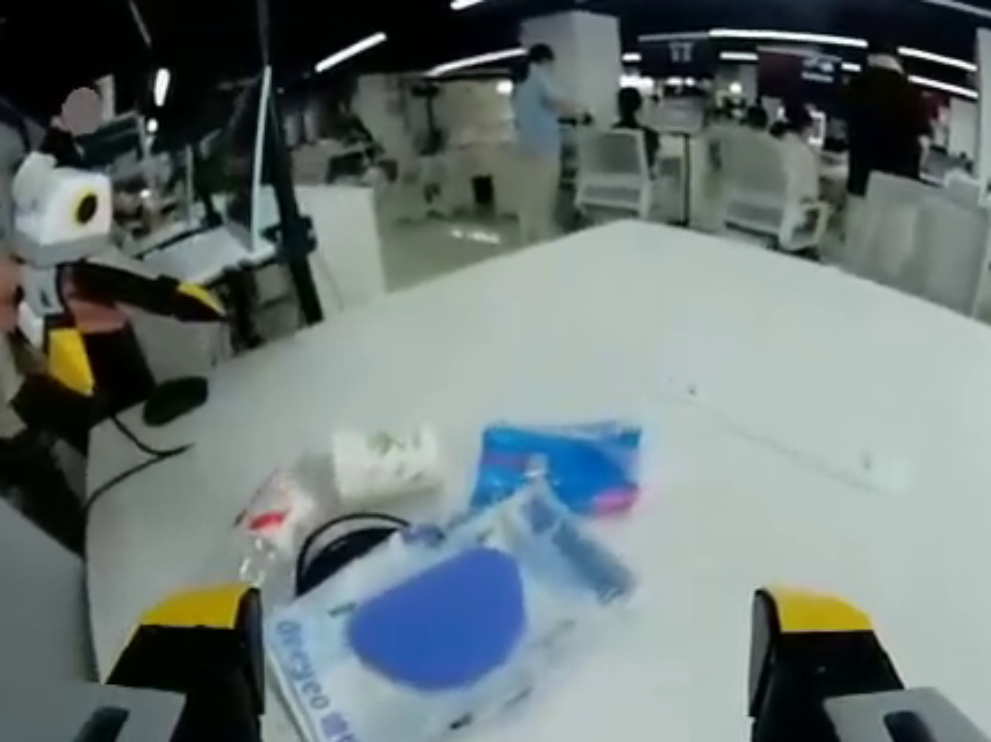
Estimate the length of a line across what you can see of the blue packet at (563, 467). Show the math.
Real size ≈ 12.6 cm
Edges: (479, 467), (638, 467)
Apparent size = 638 − 479 = 159 px
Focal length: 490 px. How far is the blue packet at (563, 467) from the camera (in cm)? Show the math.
Distance = focal length × real size ÷ apparent size = 490 × 12.6 ÷ 159 = 38.8 cm
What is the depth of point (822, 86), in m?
2.178
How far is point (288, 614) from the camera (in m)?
0.244
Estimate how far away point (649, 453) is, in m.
0.406
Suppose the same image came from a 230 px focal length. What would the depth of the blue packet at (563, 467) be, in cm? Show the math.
Distance = focal length × real size ÷ apparent size = 230 × 12.6 ÷ 159 = 18.2 cm
